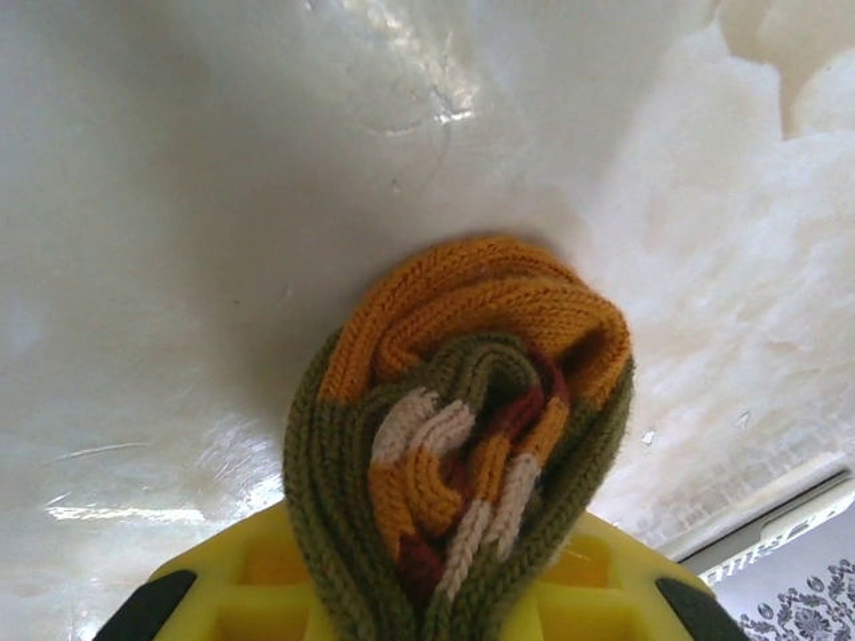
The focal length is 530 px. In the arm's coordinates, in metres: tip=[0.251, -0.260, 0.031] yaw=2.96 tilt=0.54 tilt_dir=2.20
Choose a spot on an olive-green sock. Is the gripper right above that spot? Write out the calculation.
Olive-green sock: pixel (468, 402)
Where the gripper would land: (384, 428)
Gap right in the image ≈ 0.006 m
Gap up in the image ≈ 0.035 m
Image right, in the arm's axes = (cos(yaw), sin(yaw)) = (cos(2.96), sin(2.96)) = (-0.984, 0.181)
Image up, in the arm's axes = (-sin(yaw), cos(yaw)) = (-0.181, -0.984)
Move = gap right × image right + gap up × image up = 0.006 × (-0.984, 0.181) + 0.035 × (-0.181, -0.984) = (-0.012, -0.033) m
Goal = tip + move = (0.251, -0.260) + (-0.012, -0.033) = (0.239, -0.293) m
Length of the move = √((-0.012)² + (-0.033)²) = 0.035 m
Lined up (within 0.02 m)? 0.035 ≥ 0.02, so no
